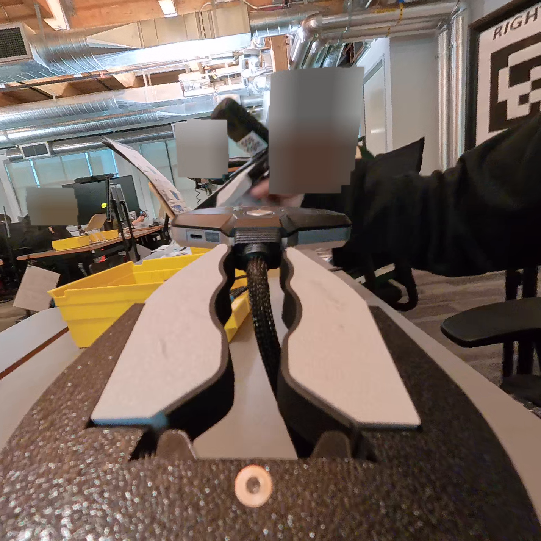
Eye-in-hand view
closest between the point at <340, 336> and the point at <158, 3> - The point at <340, 336>
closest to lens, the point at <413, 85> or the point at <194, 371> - The point at <194, 371>
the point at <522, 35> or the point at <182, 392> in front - The point at <182, 392>
